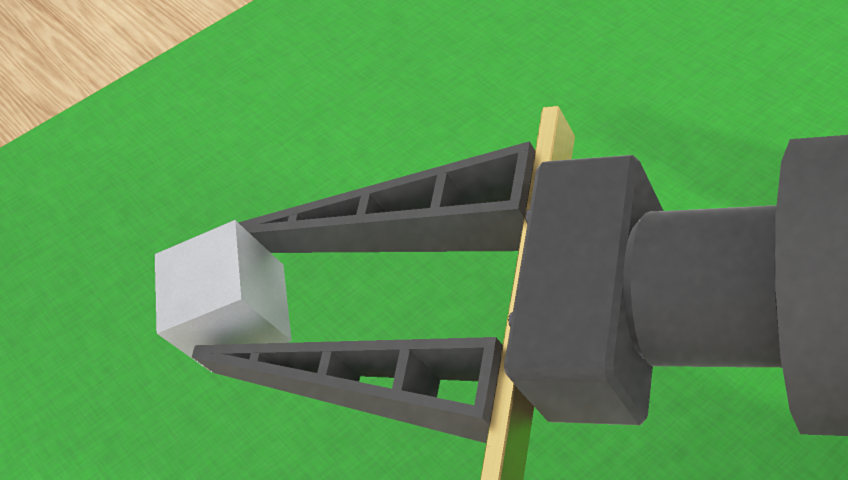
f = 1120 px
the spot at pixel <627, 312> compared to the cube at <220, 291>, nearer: the spot at pixel <627, 312>
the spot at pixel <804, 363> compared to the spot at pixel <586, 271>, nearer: the spot at pixel <804, 363>
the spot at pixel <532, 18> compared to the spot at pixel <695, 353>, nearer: the spot at pixel <695, 353>
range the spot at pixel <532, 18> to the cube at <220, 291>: 45.8 cm
